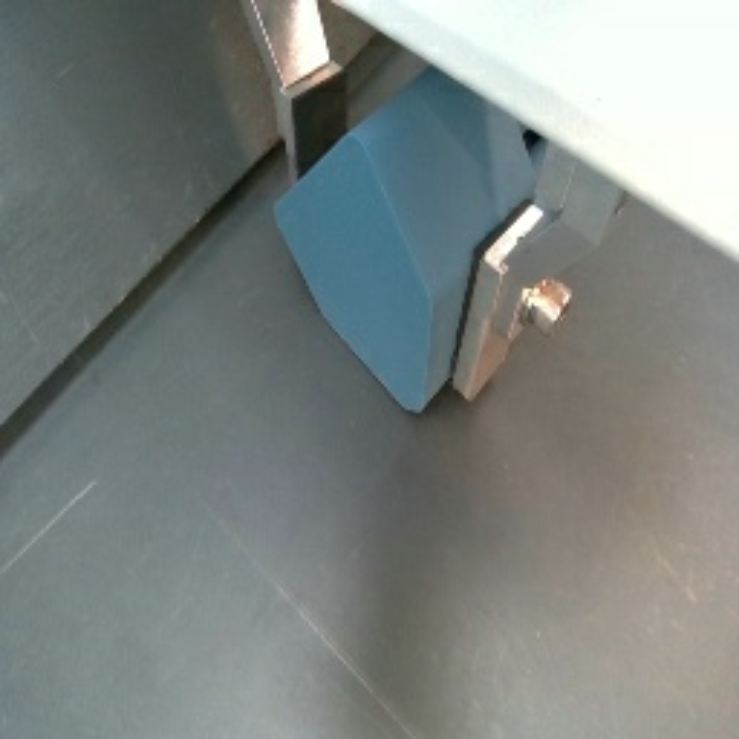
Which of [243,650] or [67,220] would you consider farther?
[67,220]

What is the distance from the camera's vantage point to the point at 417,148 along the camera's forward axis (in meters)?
0.111

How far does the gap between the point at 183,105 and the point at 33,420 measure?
9.5cm

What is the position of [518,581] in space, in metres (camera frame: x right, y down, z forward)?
(0.042, 0.042, 0.120)

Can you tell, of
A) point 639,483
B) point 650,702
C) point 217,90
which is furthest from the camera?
point 217,90

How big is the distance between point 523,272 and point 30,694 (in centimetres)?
14.7

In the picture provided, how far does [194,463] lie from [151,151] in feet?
0.272

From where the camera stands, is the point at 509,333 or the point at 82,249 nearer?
the point at 509,333

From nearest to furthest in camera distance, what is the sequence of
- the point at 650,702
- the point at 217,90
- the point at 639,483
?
the point at 650,702, the point at 639,483, the point at 217,90

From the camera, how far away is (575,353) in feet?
0.481

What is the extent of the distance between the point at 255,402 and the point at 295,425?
1.5cm

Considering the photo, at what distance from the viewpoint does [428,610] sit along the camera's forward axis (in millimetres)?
119

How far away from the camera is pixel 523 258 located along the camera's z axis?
0.107 meters

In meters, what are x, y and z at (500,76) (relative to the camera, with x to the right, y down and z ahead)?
(0.023, -0.037, 0.074)

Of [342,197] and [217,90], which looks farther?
[217,90]

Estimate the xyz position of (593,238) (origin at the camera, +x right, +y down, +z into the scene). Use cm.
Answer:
(4.9, -2.1, 9.5)

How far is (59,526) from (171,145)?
0.329 feet

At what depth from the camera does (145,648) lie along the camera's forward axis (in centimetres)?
11.8

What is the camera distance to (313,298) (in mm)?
159

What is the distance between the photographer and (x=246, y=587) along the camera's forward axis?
12.3 cm

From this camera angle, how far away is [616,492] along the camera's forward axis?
0.422 ft

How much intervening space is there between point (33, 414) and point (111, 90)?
0.083m

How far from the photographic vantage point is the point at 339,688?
11.2cm
